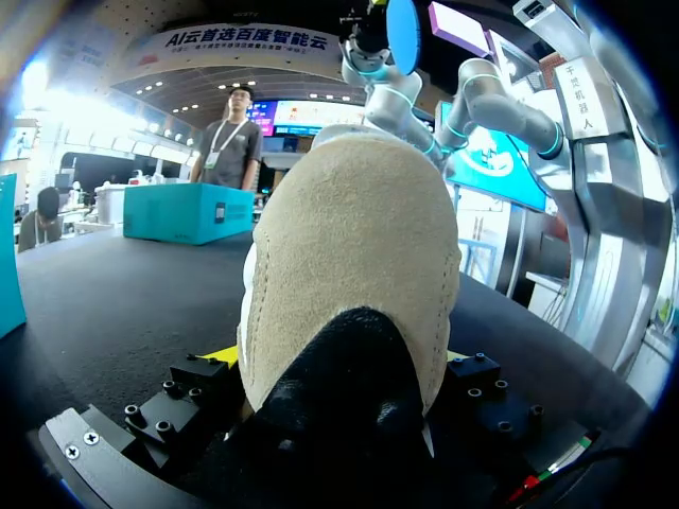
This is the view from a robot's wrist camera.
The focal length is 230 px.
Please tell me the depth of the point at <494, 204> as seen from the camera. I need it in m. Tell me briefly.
The point at <494, 204> sits 2.783 meters from the camera.
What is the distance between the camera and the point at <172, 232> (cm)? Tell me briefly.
The estimated depth of the point at <172, 232> from the camera is 41.8 centimeters.
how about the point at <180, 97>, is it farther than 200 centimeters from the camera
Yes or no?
yes
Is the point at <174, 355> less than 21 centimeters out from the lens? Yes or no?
yes
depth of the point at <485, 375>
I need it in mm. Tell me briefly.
Seen from the camera, the point at <485, 375> lies at a depth of 66 millimeters.
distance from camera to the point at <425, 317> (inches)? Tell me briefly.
Looking through the camera, the point at <425, 317> is about 2.6 inches away.
